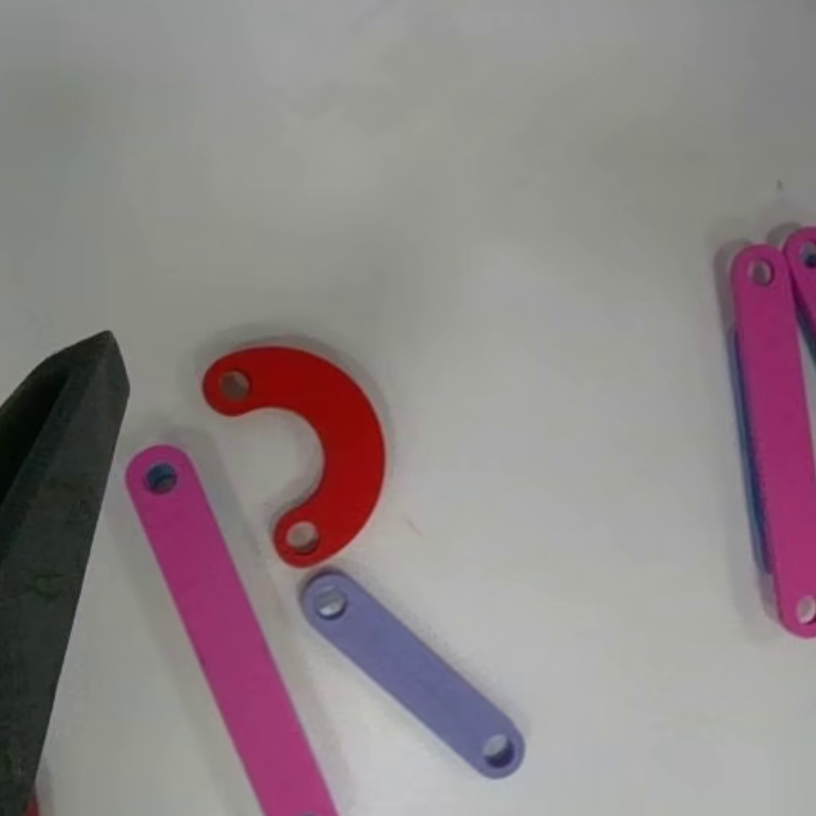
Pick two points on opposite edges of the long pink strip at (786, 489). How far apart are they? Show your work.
Actual size ≈ 13.0 cm
Opposite edges: (753, 245), (807, 636)
Size in the image = √((807 - 753)² + (636 - 245)²) = 395 px
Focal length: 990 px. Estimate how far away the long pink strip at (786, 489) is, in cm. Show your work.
Depth = focal length · actual size / size in the image = 990 · 13.0 / 395 = 32.6 cm
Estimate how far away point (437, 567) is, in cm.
31.2
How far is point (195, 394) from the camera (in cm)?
30.0
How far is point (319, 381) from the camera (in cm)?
30.3
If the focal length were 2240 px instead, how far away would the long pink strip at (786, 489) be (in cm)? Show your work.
Depth = focal length · actual size / size in the image = 2240 · 13.0 / 395 = 73.7 cm
